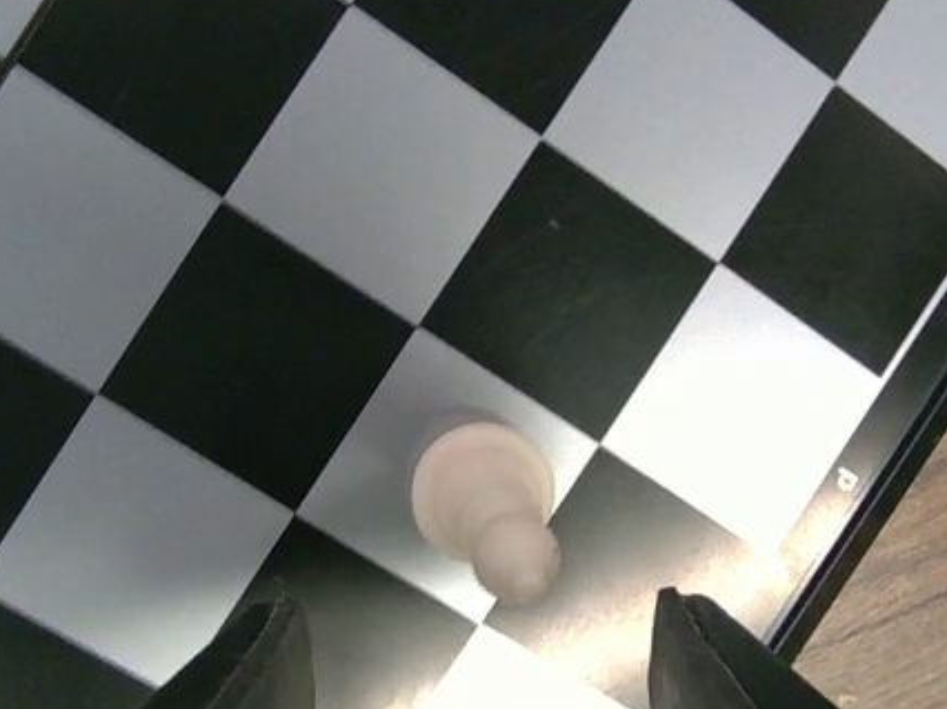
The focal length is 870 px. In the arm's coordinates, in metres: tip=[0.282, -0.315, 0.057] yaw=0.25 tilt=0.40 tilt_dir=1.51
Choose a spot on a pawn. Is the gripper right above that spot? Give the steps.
Pawn: pixel (481, 492)
Spot straight below the gripper: (455, 559)
Error right in the picture: about 0.003 m
Error up in the picture: about 0.013 m
Picture right, in the arm's axes = (cos(yaw), sin(yaw)) = (cos(0.25), sin(0.25)) = (0.969, 0.247)
Picture up, in the arm's axes = (-sin(yaw), cos(yaw)) = (-0.247, 0.969)
Move = error right * picture right + error up * picture up = 0.003 * (0.969, 0.247) + 0.013 * (-0.247, 0.969) = (0.000, 0.013) m
New position = tip + move = (0.282, -0.315) + (0.000, 0.013) = (0.282, -0.302) m
Distance to move = sqrt(0.000^2 + 0.013^2) = 0.013 m
Lined up (within 0.02 m)? 0.013 < 0.02, so yes
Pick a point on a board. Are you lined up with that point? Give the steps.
Board: pixel (230, 145)
Spot straight below the gripper: (455, 559)
Error right in the picture: about -0.030 m
Error up in the picture: about 0.058 m
Picture right, in the arm's axes = (cos(yaw), sin(yaw)) = (cos(0.25), sin(0.25)) = (0.969, 0.247)
Picture up, in the arm's axes = (-sin(yaw), cos(yaw)) = (-0.247, 0.969)
Move = error right * picture right + error up * picture up = -0.030 * (0.969, 0.247) + 0.058 * (-0.247, 0.969) = (-0.043, 0.049) m
New position = tip + move = (0.282, -0.315) + (-0.043, 0.049) = (0.239, -0.266) m
Distance to move = sqrt((-0.043)^2 + 0.049^2) = 0.065 m
Lined up (within 0.02 m)? 0.065 >= 0.02, so no
